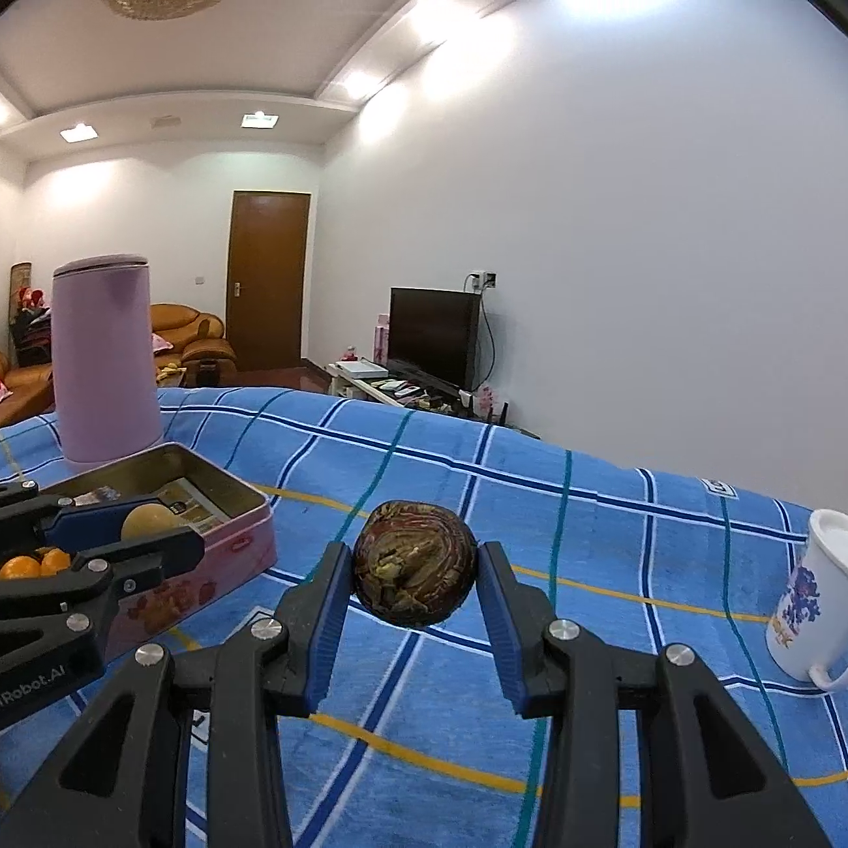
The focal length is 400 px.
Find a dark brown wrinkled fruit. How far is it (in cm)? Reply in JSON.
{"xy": [415, 562], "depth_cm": 10.9}
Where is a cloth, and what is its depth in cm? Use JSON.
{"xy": [471, 684], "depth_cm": 17.9}
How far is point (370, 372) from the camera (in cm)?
226.2
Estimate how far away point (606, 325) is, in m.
1.239
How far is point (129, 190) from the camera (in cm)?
269.5
